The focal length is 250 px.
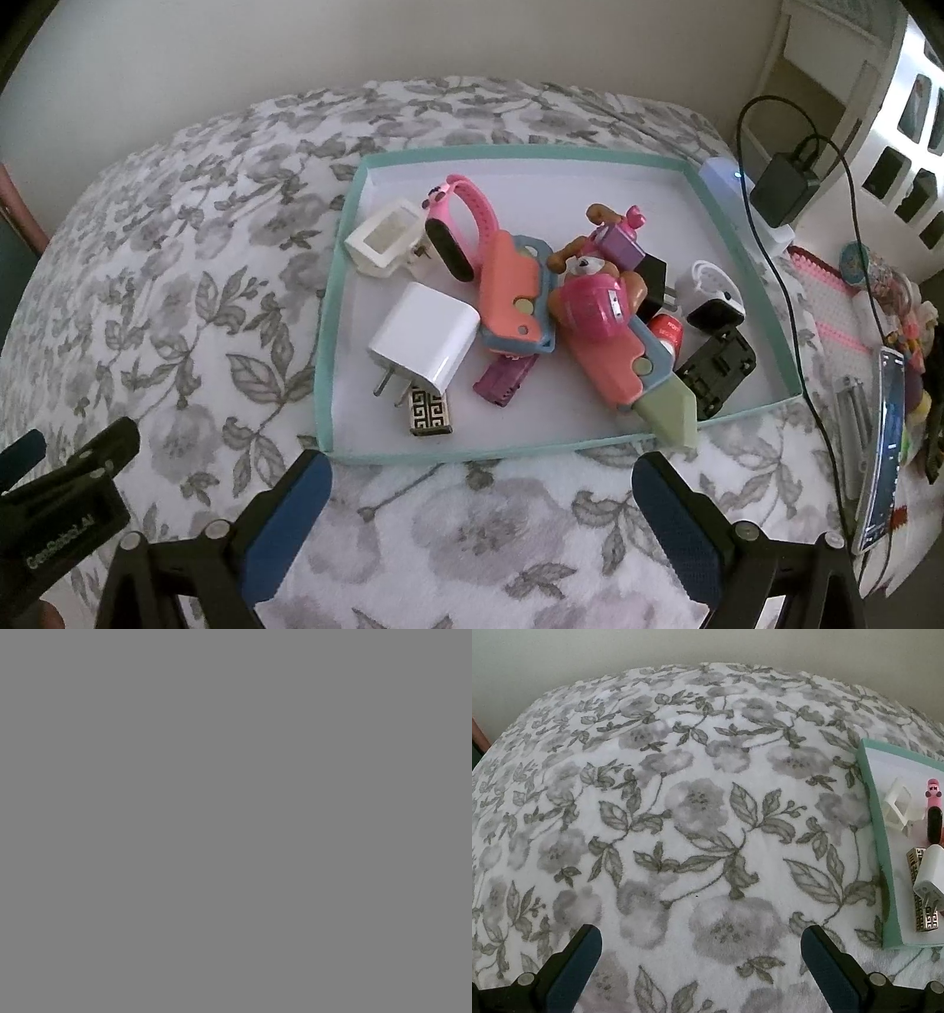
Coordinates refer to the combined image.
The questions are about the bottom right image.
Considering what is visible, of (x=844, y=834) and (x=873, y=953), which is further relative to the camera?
(x=844, y=834)

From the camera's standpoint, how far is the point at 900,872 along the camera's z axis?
184 mm

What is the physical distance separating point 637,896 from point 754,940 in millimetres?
109

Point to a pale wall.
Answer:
(701, 630)

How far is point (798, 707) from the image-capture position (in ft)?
1.119

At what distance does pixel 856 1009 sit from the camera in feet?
0.164

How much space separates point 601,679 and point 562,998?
2.315 feet

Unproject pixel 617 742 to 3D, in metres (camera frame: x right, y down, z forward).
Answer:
(-0.129, -0.118, 0.331)

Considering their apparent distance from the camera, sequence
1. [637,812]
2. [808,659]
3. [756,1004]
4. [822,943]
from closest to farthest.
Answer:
[822,943] < [756,1004] < [637,812] < [808,659]

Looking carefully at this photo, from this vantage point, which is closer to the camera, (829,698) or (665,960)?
(665,960)

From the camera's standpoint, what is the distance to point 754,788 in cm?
25.9

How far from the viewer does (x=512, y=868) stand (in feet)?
0.806

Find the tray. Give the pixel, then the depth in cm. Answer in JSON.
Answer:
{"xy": [871, 807], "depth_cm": 22.0}

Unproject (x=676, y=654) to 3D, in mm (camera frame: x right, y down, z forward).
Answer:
(-70, -412, 500)

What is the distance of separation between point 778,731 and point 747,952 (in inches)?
10.71

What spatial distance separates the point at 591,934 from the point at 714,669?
52.4 cm

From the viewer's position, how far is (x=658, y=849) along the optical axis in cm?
23.3

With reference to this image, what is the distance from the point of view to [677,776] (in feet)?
0.926

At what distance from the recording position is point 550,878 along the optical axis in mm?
229
